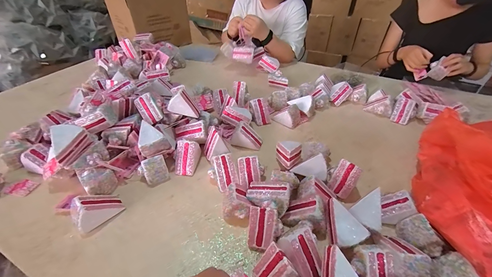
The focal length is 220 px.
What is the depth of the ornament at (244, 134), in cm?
65.5
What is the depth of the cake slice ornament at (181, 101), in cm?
65.0
